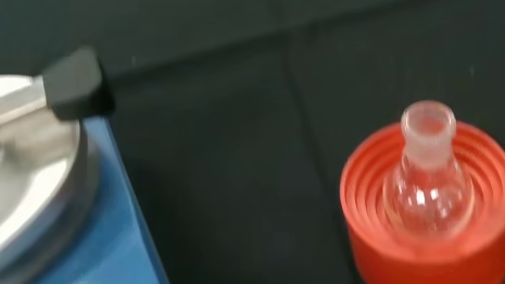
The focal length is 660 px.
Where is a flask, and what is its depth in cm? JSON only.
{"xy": [428, 182], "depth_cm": 33.8}
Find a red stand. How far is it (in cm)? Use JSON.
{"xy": [432, 258], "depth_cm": 32.5}
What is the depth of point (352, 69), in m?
0.504
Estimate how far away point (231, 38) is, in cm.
55.0
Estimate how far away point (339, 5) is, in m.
0.564
